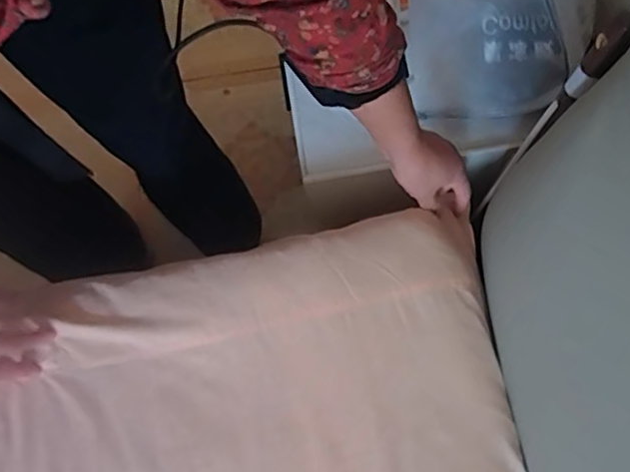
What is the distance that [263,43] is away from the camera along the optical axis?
4.136ft

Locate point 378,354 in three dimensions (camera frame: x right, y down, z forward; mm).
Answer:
(65, 116, 549)

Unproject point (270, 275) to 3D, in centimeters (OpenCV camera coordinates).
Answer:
(-4.2, 4.1, 59.4)

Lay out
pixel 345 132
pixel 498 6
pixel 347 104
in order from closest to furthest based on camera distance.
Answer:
1. pixel 347 104
2. pixel 498 6
3. pixel 345 132

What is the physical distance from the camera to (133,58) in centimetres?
66.5

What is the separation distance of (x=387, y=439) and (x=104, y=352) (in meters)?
0.300

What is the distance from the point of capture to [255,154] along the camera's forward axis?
128.3cm

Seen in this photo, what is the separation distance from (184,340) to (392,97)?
31.8 cm

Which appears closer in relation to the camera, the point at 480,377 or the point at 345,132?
the point at 480,377

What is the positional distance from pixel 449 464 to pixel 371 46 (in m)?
0.375

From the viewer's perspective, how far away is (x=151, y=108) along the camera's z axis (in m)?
0.701

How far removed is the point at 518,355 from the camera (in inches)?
21.96

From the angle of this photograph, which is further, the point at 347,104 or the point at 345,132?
the point at 345,132

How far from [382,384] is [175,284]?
0.239m

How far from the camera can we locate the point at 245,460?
54.4 centimetres

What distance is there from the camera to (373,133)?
52.4cm

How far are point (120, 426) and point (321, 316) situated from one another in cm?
21.9

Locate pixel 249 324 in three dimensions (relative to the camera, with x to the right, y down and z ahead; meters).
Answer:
(-0.062, 0.089, 0.583)

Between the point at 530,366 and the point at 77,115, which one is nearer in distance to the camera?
the point at 530,366

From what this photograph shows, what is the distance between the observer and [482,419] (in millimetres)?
523

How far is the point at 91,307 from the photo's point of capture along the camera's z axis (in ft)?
2.057

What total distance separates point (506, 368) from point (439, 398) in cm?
8.2

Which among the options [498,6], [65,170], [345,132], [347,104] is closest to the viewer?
[347,104]
